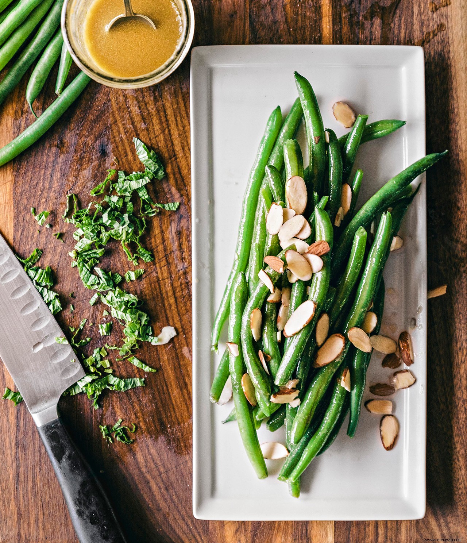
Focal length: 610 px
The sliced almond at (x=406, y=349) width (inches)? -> 0.3
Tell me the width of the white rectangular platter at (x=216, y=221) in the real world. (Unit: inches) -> 5.3
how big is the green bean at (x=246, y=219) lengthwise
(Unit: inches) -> 5.5
